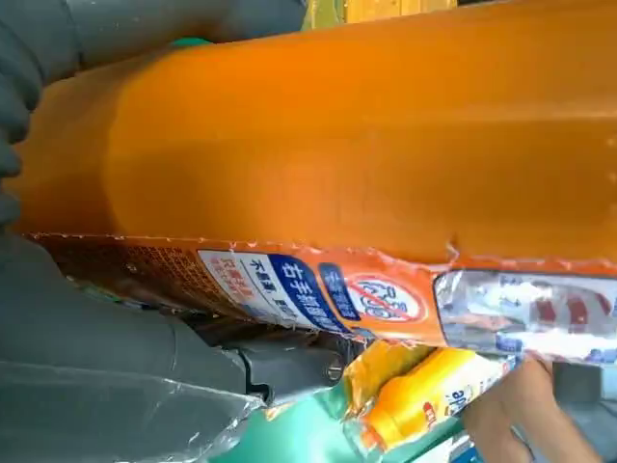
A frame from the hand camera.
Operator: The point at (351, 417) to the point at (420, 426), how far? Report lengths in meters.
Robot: 0.092 meters
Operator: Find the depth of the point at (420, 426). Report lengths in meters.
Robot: 0.505 meters
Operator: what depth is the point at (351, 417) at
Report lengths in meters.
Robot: 0.549 meters
